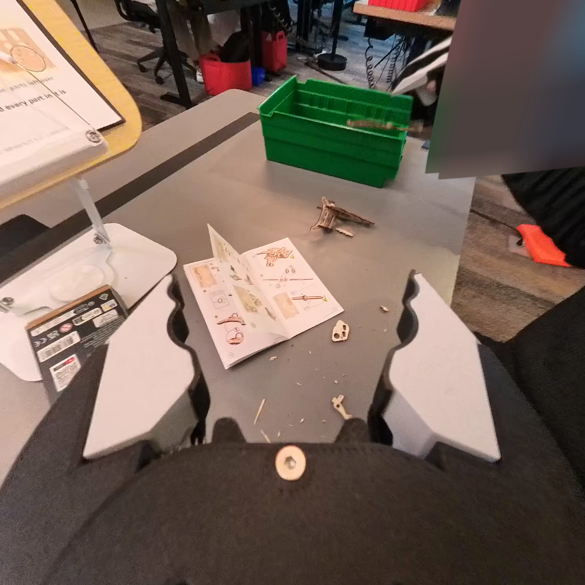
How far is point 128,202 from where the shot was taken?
0.452 m

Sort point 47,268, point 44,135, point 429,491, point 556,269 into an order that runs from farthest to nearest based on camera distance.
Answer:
point 556,269, point 47,268, point 44,135, point 429,491

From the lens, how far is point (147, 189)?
47.6cm

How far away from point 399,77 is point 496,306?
1.175m

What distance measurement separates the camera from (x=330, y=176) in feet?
1.752

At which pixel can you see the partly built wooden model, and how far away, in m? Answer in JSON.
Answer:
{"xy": [335, 217], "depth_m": 0.431}

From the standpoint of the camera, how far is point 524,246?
4.769ft

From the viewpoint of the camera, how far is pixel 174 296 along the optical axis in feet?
0.362

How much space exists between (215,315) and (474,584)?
304 millimetres

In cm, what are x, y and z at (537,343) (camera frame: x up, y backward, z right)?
(-5.9, -28.4, 28.4)

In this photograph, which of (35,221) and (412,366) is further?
(35,221)

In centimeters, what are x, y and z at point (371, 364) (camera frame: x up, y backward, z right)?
(-9.0, -30.8, 9.9)

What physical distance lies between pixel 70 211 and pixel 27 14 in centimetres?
27.5

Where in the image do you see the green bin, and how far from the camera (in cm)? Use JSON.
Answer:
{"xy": [329, 148], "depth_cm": 48.4}

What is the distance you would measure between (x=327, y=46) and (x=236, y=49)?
189.7 centimetres

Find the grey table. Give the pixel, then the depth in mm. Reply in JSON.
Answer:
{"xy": [221, 196], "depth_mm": 478}

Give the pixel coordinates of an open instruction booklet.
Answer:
(262, 300)

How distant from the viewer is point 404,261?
1.337ft

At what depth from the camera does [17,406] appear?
0.260 metres

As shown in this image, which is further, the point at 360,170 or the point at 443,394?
the point at 360,170

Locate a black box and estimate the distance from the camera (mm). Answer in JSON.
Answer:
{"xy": [72, 329], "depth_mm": 280}

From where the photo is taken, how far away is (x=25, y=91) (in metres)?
0.220
